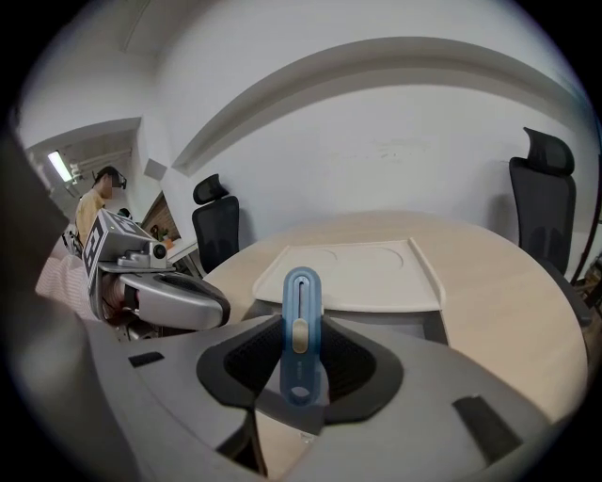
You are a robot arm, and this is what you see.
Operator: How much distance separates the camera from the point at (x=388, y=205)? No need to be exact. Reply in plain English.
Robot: From the viewpoint of this photo, the point at (x=388, y=205) is 0.62 m away.
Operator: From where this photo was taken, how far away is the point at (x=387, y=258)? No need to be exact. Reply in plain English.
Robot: In this image, the depth of the point at (x=387, y=258) is roughly 0.20 m.
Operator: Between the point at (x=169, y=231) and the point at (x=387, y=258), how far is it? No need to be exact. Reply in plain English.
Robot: The straight-line distance between the point at (x=387, y=258) and the point at (x=169, y=231) is 2.68 m.
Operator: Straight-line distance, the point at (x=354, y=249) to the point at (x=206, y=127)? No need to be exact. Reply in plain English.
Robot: The segment joining the point at (x=354, y=249) and the point at (x=206, y=127) has a length of 1.07 m.
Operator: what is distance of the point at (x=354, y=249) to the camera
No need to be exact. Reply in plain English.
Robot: The point at (x=354, y=249) lies at roughly 0.24 m from the camera.
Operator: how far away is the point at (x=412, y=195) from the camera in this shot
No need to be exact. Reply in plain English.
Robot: The camera is separated from the point at (x=412, y=195) by 0.55 m.
